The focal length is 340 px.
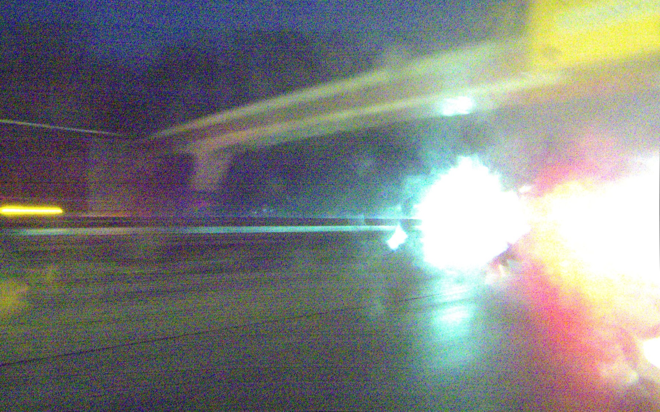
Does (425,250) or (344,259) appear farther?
(425,250)

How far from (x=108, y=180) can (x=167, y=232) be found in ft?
25.2

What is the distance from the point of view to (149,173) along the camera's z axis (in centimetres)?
1479

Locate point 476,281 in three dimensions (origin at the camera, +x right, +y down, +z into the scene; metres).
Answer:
(3.10, 1.51, 7.29)

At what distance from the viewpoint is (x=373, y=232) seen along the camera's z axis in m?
12.2

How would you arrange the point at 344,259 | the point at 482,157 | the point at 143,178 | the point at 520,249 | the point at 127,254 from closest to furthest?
the point at 127,254, the point at 344,259, the point at 520,249, the point at 143,178, the point at 482,157

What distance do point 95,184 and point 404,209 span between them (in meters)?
32.9

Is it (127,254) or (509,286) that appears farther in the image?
(127,254)

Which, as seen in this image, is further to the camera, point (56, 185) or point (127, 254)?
point (56, 185)

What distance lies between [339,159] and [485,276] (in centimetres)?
3683

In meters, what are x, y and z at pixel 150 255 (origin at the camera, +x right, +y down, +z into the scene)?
(-4.49, 1.12, 8.32)

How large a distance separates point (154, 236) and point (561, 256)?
1269 centimetres

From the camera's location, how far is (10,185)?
41.0ft

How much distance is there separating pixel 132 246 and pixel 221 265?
7.58ft

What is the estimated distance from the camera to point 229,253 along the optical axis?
936 centimetres

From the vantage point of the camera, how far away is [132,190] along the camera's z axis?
14481mm

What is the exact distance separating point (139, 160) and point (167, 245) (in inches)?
285

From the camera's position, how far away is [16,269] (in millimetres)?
6992

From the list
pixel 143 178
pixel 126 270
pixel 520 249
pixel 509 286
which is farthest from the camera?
pixel 143 178

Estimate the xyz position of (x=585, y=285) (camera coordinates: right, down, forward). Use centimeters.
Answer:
(505, 149, 676)

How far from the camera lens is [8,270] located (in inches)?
270

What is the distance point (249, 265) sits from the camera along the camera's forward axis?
9061 mm

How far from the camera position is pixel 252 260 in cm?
925
